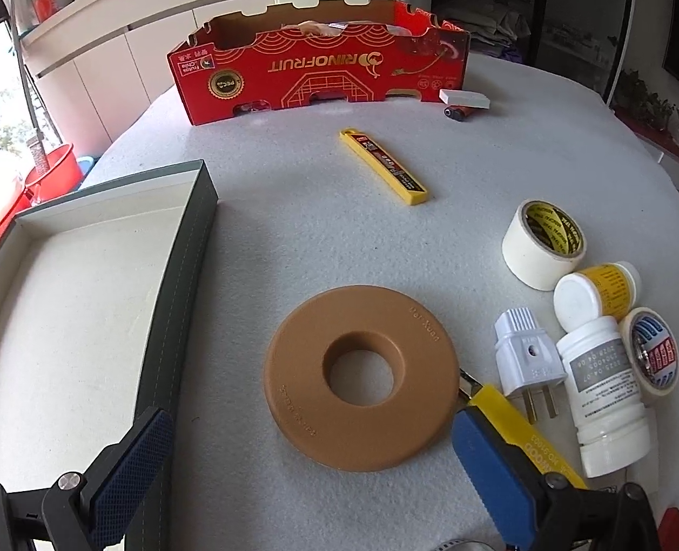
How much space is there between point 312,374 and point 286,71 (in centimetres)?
28.0

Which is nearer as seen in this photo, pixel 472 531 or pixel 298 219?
pixel 472 531

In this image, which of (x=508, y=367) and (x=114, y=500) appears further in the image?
(x=508, y=367)

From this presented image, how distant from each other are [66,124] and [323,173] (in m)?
1.631

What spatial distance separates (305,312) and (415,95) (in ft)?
0.948

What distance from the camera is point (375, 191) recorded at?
0.222 metres

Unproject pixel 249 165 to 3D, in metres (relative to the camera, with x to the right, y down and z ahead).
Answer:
(-0.069, -0.088, 0.247)

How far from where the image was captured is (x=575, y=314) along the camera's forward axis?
0.142 m

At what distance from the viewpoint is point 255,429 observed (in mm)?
132

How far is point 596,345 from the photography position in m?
0.114

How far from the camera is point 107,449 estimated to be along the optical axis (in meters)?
0.067

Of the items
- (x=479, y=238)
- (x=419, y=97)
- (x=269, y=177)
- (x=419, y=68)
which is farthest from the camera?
(x=419, y=97)

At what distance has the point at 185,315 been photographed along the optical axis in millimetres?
156

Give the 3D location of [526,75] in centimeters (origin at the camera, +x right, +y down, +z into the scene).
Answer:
(31.2, -33.8, 41.2)

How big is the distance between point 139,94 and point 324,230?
132.4cm

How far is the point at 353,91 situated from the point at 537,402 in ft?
1.014

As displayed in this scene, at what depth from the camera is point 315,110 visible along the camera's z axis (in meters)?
0.303

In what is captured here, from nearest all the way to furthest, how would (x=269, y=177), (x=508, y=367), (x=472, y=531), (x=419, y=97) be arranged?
(x=472, y=531) < (x=508, y=367) < (x=269, y=177) < (x=419, y=97)

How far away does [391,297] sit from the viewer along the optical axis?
152 mm

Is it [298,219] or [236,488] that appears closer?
[236,488]

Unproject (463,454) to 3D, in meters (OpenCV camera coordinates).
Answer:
(0.043, 0.058, 0.094)

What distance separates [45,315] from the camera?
162mm

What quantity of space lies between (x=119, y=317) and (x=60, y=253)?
11.1 centimetres
